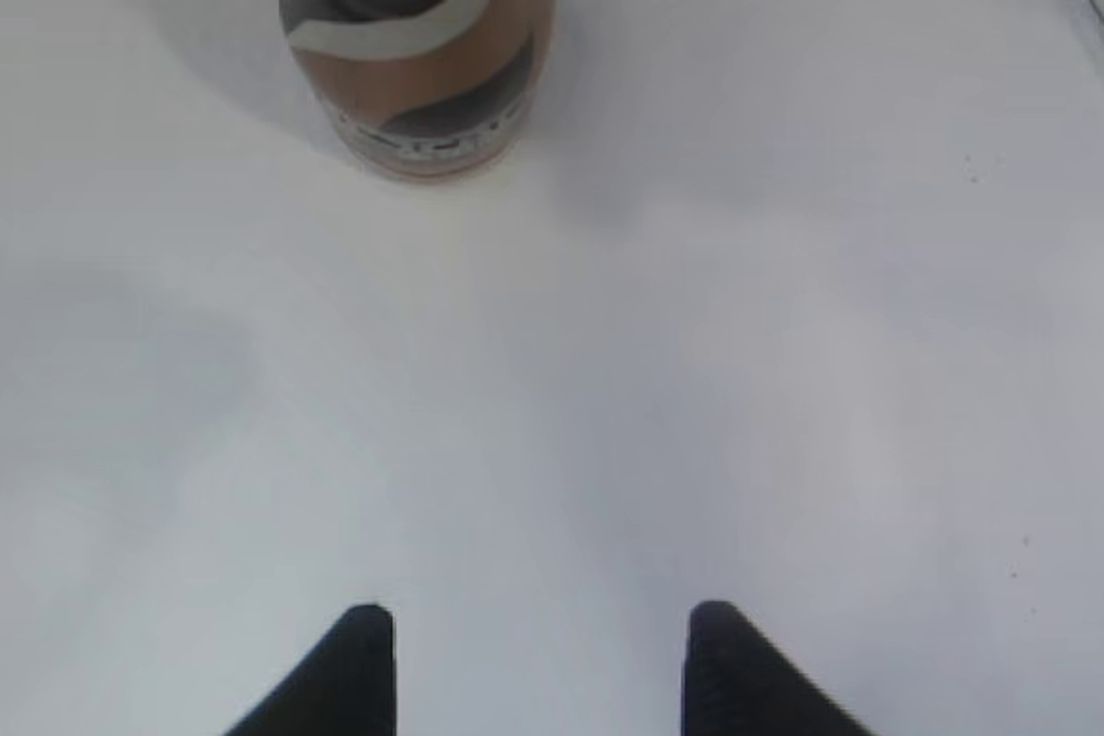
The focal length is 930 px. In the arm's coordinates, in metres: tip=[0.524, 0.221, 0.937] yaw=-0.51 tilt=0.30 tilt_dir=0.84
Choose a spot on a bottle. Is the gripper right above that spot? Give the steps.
Bottle: at (422, 84)
Going straight down, the gripper lands at: (498, 485)
Gap right in the picture ≈ -0.018 m
Gap up in the picture ≈ 0.094 m
Picture right, in the arm's axes = (cos(yaw), sin(yaw)) = (cos(-0.51), sin(-0.51)) = (0.873, -0.488)
Picture up, in the arm's axes = (-sin(yaw), cos(yaw)) = (0.488, 0.873)
Move = gap right * picture right + gap up * picture up = -0.018 * (0.873, -0.488) + 0.094 * (0.488, 0.873) = (0.030, 0.091) m
Goal = tip + move = (0.524, 0.221) + (0.030, 0.091) = (0.554, 0.312) m
Distance to move = sqrt(0.030^2 + 0.091^2) = 0.096 m
Lined up (within 0.02 m)? 0.096 >= 0.02, so no
